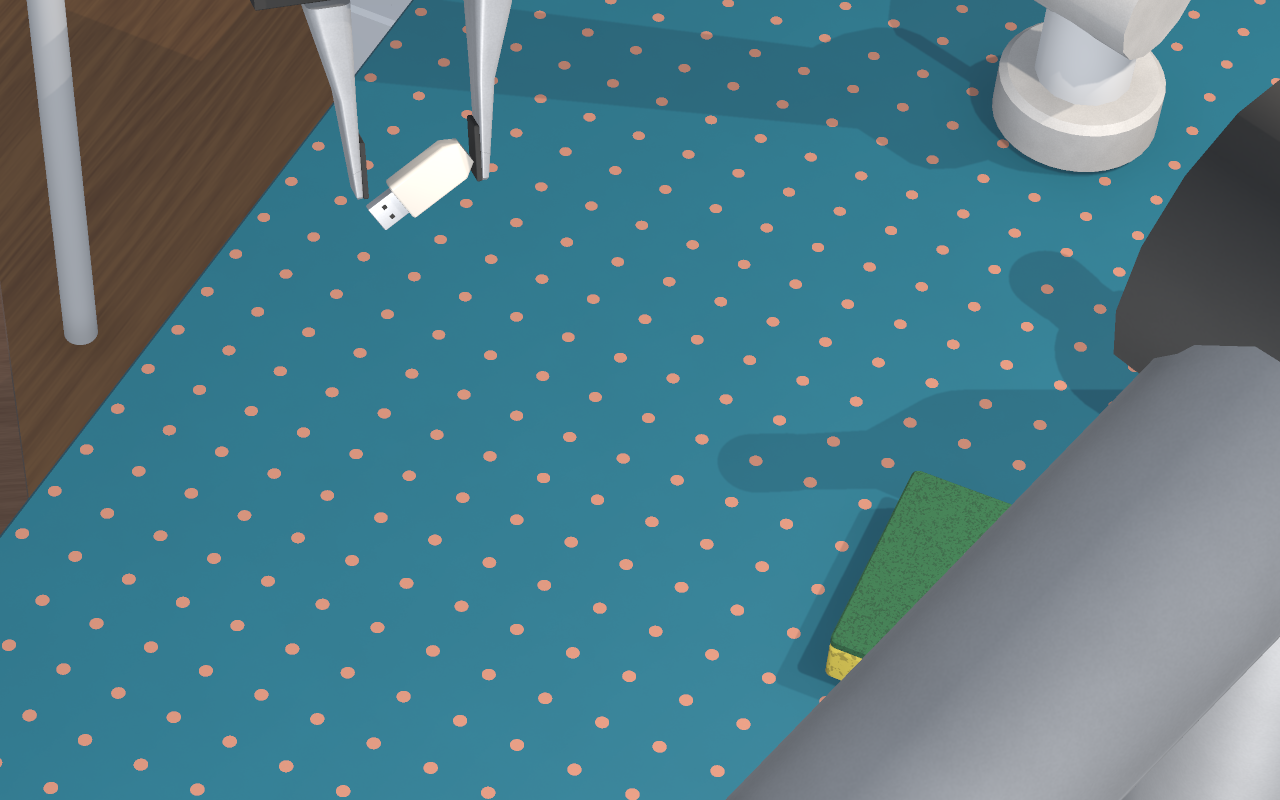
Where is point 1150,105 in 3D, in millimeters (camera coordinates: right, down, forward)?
(271, -156, 1780)

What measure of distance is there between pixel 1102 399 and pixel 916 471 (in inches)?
5.10

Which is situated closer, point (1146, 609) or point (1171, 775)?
point (1146, 609)

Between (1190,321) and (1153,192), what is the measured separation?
3.592 ft

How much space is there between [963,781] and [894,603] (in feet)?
2.869

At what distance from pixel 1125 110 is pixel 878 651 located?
1098mm

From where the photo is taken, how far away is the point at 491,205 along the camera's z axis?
1.753 m

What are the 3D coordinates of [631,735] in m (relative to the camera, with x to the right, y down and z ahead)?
(-0.004, 0.154, 1.543)

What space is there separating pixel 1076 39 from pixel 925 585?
0.337m

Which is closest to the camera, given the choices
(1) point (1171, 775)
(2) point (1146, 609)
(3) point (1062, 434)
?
(2) point (1146, 609)

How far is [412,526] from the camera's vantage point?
1.614 meters

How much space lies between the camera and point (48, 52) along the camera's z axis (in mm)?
2541

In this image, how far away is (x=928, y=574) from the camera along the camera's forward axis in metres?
1.576

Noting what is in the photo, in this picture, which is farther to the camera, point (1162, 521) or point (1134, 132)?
point (1134, 132)

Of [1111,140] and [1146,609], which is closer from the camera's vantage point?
[1146,609]

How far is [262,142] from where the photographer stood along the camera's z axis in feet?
9.718

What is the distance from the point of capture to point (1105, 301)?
1.734 meters

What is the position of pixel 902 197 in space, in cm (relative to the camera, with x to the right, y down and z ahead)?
(13.9, -10.7, 177.4)

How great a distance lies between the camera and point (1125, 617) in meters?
0.692

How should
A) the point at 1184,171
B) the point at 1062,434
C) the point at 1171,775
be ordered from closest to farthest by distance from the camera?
the point at 1171,775 → the point at 1062,434 → the point at 1184,171

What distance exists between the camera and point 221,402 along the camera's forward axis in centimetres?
165.7

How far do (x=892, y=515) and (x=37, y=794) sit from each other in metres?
0.420

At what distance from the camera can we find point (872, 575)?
5.164 feet
